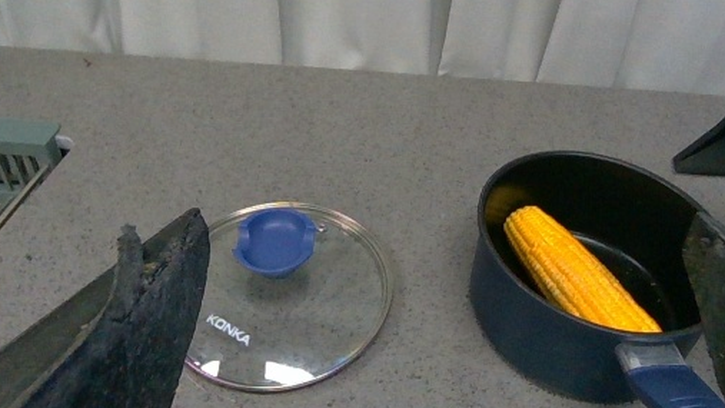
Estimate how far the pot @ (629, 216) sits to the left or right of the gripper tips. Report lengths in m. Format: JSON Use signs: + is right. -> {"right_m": 0.181}
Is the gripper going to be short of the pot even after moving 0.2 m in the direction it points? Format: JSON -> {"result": true}
